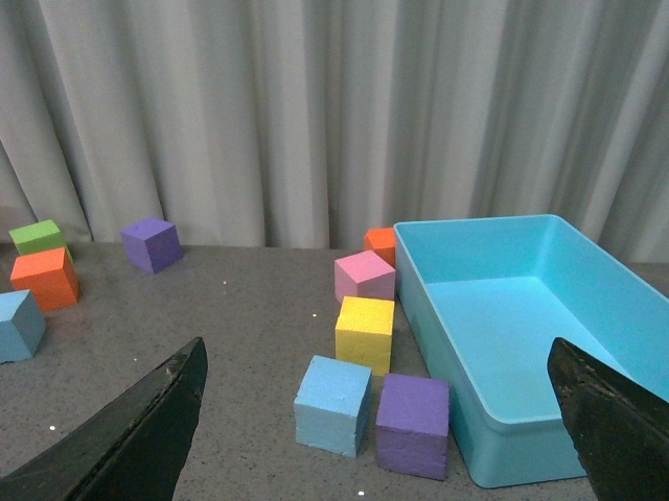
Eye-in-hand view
The purple cube near (412,418) measures 2 inches across.
The segment joining the turquoise bin near (491,287) and the purple cube near (412,418) has a length of 13 inches.
In this photo, of the turquoise bin and the purple cube near (412,418), the more distant one is the turquoise bin.
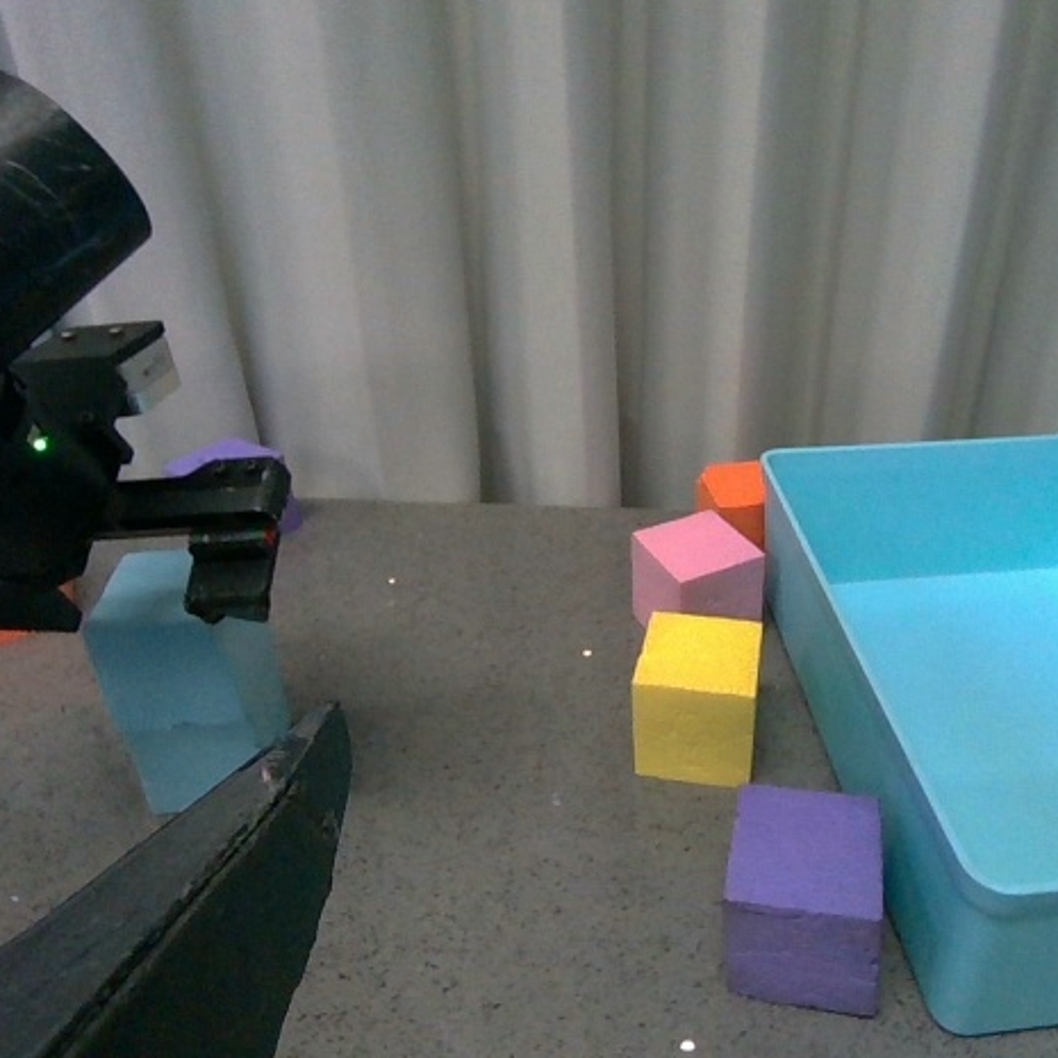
The segment joining the turquoise bin near (974,592) and the purple cube near (802,886) has a length of 13 inches.
In this photo, of the purple cube near (802,886) and the turquoise bin, the more distant one is the turquoise bin.
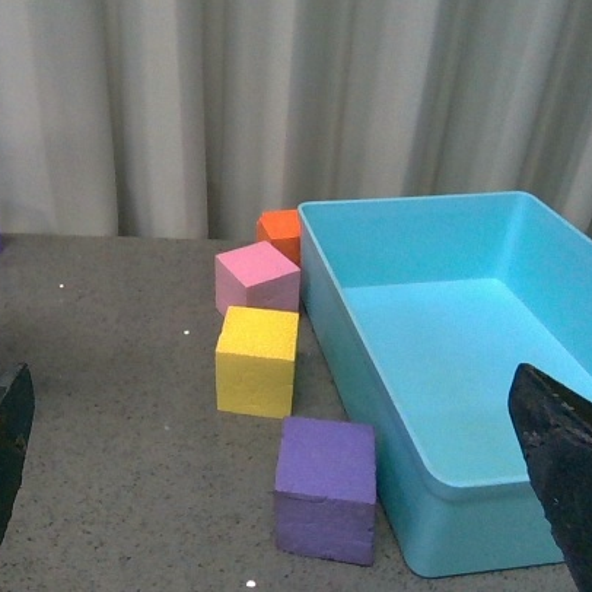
The segment joining the purple cube near (325,468) and the turquoise bin near (433,293) has a length of 12 inches.
In this photo, of the turquoise bin and the purple cube near (325,468), the more distant one is the turquoise bin.
